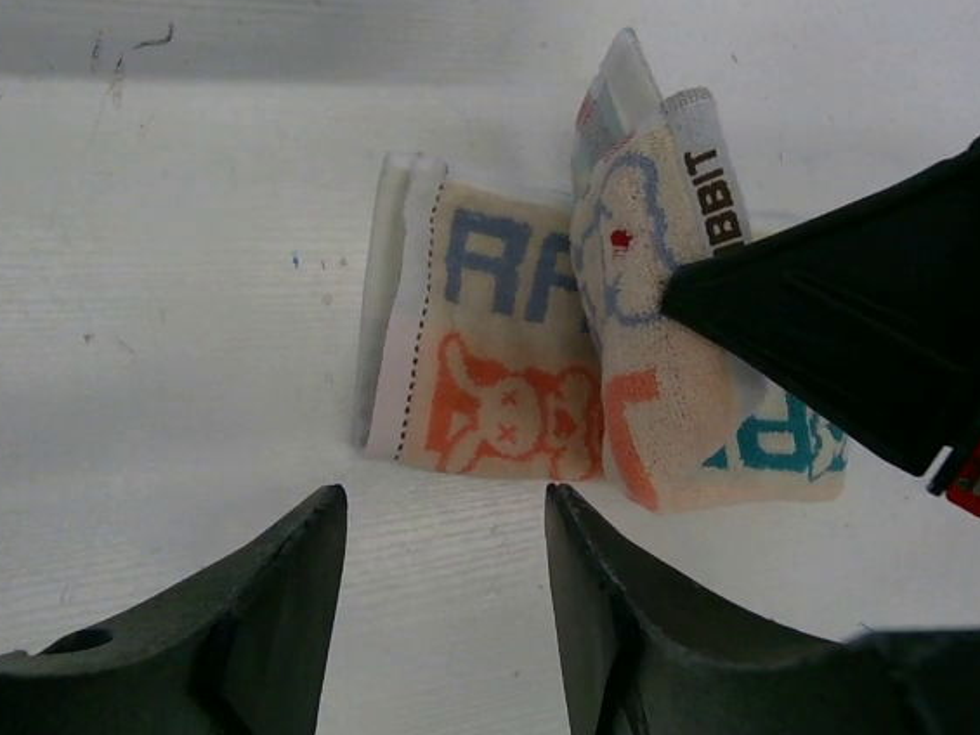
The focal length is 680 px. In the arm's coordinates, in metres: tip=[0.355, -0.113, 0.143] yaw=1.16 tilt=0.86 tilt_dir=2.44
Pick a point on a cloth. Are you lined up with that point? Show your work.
Cloth: pixel (521, 356)
Where the gripper would land if lowered straight down: (355, 429)
Error right in the picture ≈ 0.068 m
Error up in the picture ≈ 0.030 m
Picture right, in the arm's axes = (cos(yaw), sin(yaw)) = (cos(1.16), sin(1.16)) = (0.399, 0.917)
Picture up, in the arm's axes = (-sin(yaw), cos(yaw)) = (-0.917, 0.399)
Move = error right × picture right + error up × picture up = 0.068 × (0.399, 0.917) + 0.030 × (-0.917, 0.399) = (0.000, 0.074) m
Goal = tip + move = (0.355, -0.113) + (0.000, 0.074) = (0.355, -0.039) m
Distance to move = √(0.000² + 0.074²) = 0.074 m
Lined up (within 0.02 m)? 0.074 ≥ 0.02, so no
